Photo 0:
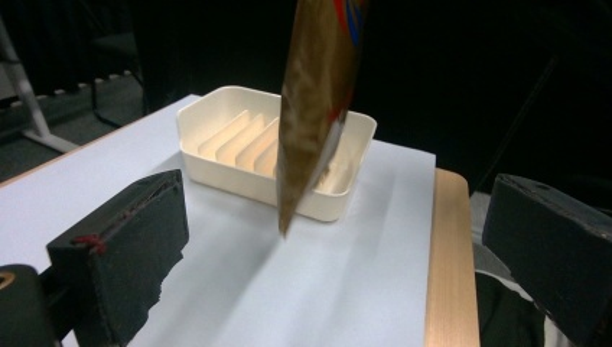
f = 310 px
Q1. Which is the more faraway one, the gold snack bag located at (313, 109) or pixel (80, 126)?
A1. pixel (80, 126)

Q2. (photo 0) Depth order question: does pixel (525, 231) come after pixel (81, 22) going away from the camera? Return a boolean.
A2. false

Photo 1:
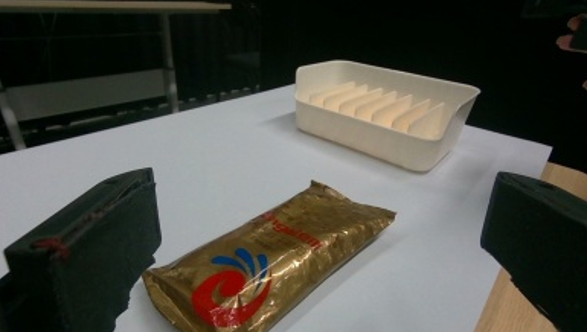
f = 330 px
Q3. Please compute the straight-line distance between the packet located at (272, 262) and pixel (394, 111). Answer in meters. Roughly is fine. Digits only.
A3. 0.3

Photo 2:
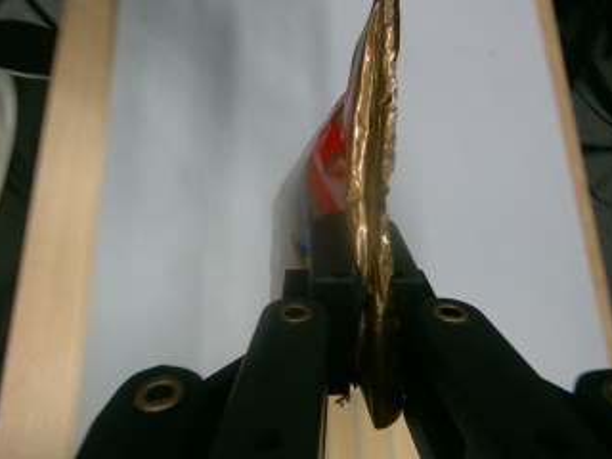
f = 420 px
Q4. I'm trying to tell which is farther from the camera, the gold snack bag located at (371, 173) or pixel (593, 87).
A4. pixel (593, 87)

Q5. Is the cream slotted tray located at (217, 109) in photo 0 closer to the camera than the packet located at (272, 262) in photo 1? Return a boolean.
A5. false

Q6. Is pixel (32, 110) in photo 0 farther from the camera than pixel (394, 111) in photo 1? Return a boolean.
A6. true

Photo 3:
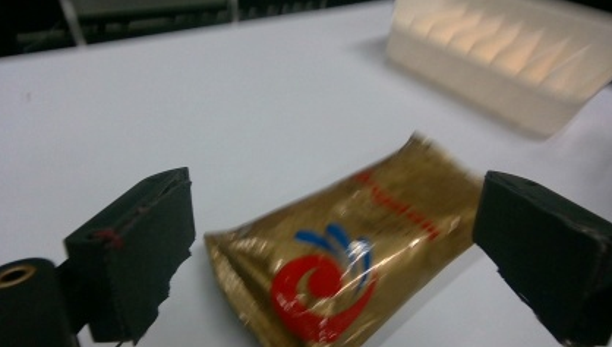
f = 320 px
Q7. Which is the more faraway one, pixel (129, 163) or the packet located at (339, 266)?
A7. pixel (129, 163)

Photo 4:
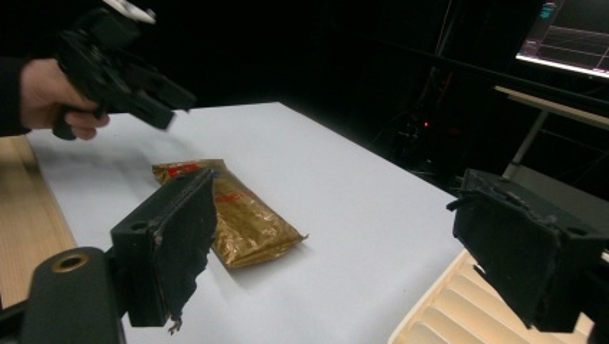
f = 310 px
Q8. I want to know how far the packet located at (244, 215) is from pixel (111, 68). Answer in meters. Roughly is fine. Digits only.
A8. 0.2

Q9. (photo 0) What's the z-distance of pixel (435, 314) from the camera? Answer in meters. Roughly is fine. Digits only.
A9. 0.3

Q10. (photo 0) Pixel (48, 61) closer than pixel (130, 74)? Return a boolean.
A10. true

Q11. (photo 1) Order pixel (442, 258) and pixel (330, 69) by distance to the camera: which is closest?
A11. pixel (442, 258)

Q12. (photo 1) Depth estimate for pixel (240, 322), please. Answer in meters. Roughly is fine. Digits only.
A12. 0.2

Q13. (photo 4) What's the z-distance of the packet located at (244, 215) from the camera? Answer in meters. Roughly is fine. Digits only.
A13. 0.3

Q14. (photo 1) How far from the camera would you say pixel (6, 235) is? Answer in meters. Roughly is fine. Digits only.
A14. 0.3

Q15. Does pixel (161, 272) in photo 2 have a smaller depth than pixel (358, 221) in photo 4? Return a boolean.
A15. true

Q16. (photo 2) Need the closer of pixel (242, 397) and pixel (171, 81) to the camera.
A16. pixel (242, 397)

